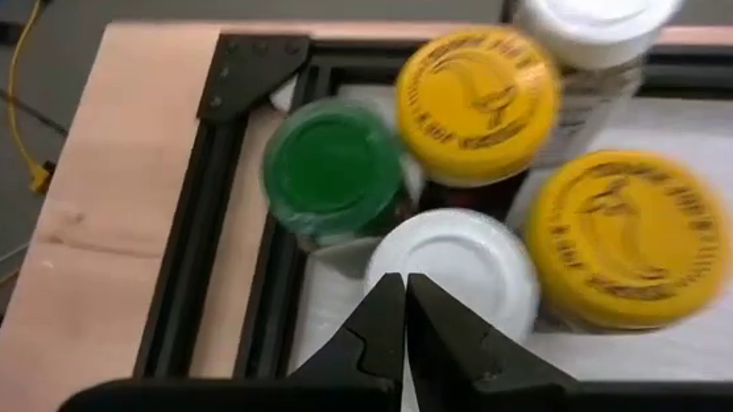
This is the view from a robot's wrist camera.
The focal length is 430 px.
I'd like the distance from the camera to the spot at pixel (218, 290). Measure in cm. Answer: 24.4 centimetres.
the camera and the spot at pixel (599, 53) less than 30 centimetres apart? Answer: Yes.
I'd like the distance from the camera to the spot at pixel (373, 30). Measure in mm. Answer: 272 millimetres.
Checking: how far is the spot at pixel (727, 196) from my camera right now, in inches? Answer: 8.4 inches.
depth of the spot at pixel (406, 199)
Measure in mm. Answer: 145 millimetres.
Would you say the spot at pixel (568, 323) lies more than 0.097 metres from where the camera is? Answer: Yes.
